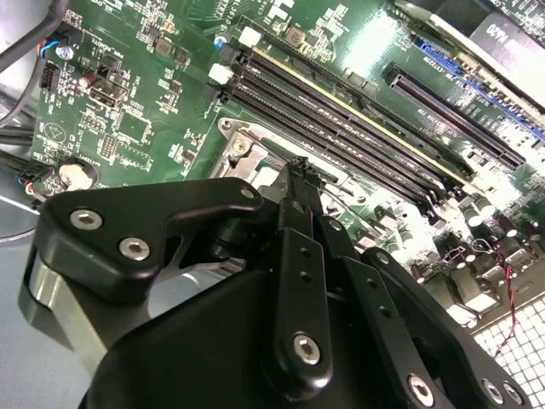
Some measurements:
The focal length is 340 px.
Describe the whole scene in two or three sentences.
A black mechanical gripper with metal screws reaches over a large circuit board. The board carries long parallel memory slots, many small components and a metal socket frame partly hidden by the gripper. Cables run along the left edge, and a light grid-patterned surface shows at the lower right.

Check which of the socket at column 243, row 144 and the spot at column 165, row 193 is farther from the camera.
socket at column 243, row 144

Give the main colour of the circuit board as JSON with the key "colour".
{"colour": "green"}

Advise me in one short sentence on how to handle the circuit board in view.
Ground yourself against static first, and avoid pressing on or scraping its components.

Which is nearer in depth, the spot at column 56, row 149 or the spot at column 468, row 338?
spot at column 468, row 338

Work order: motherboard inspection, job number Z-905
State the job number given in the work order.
Z-905

